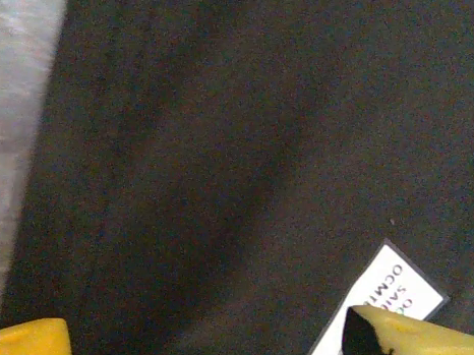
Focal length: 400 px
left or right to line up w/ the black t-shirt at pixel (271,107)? right
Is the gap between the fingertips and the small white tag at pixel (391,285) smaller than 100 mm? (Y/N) Y.
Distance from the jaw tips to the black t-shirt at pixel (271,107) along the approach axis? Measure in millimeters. 40
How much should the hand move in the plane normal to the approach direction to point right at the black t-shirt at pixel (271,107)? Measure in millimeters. 18 right, 42 up
